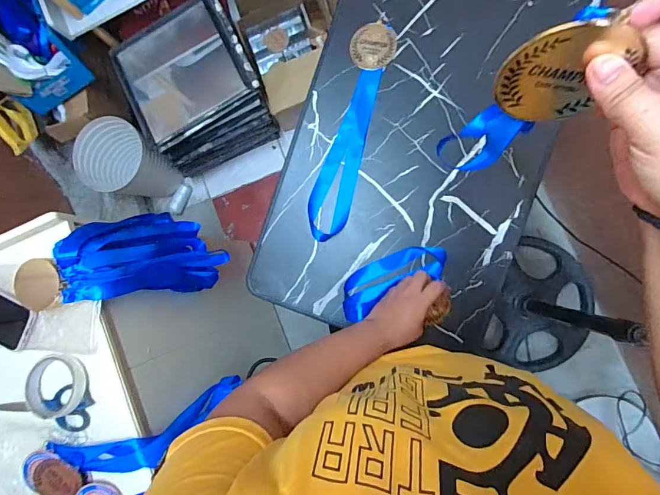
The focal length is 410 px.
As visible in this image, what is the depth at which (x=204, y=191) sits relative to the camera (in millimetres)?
1489

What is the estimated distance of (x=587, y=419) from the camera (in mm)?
322

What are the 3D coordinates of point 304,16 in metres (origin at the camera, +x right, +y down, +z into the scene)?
(-0.080, -0.734, 1.298)

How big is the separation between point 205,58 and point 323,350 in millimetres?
1440

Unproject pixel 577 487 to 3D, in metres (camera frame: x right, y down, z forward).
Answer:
(0.143, 0.139, 0.243)

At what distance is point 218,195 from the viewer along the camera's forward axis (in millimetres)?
1503

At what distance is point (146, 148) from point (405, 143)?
862mm

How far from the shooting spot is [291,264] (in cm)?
70.4

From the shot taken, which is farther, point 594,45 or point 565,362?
point 565,362

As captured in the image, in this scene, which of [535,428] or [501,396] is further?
[501,396]

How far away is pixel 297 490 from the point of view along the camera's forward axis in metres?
0.237

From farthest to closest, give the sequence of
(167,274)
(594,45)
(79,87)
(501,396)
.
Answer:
(79,87), (167,274), (501,396), (594,45)

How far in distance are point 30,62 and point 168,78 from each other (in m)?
0.475

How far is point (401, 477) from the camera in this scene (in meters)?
0.254

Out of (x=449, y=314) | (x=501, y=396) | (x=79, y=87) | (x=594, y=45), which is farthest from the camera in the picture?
(x=79, y=87)

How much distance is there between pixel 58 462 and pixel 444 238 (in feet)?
2.202

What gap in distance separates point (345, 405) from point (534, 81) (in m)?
0.247

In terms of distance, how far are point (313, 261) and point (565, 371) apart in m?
1.111

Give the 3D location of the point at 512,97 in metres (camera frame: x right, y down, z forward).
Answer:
(0.114, -0.094, 0.261)

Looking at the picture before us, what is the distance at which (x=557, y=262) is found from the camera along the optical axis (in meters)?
1.345

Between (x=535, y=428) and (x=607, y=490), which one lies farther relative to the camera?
(x=535, y=428)

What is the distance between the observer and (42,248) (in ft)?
2.412

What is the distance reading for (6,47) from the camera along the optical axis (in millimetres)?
1092
